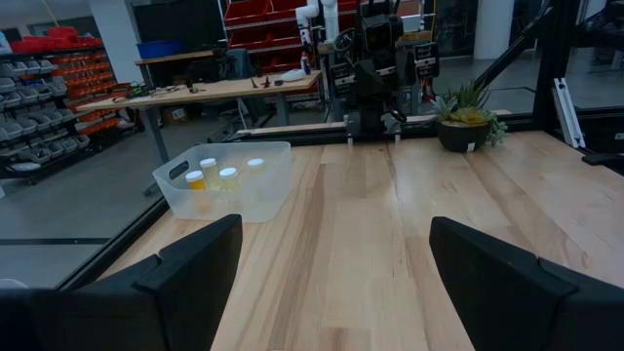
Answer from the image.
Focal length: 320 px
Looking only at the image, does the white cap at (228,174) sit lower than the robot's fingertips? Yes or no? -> No.
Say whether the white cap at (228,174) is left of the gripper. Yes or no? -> Yes.
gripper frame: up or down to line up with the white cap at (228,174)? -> Down.
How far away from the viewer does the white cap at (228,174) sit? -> 19.0 inches.
